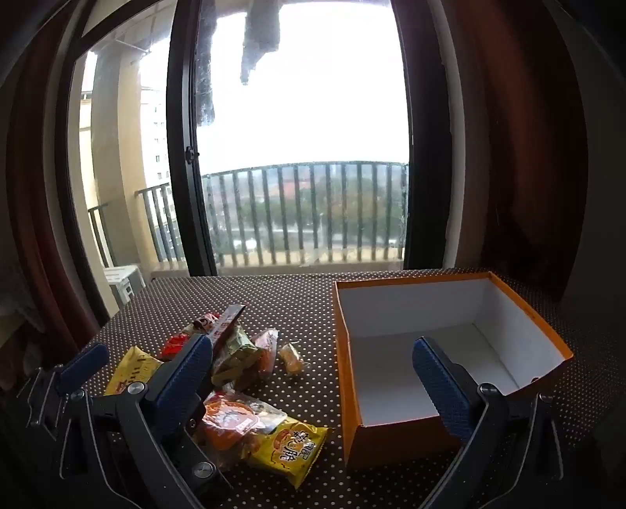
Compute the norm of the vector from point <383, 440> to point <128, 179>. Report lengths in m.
About 2.565 metres.
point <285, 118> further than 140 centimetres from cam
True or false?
False.
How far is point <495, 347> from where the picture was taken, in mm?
About 304 millimetres.
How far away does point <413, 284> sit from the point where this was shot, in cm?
About 33.9 centimetres.
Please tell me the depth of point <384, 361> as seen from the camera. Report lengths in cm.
About 34.2 centimetres.
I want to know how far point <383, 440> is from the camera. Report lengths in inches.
About 6.0 inches.
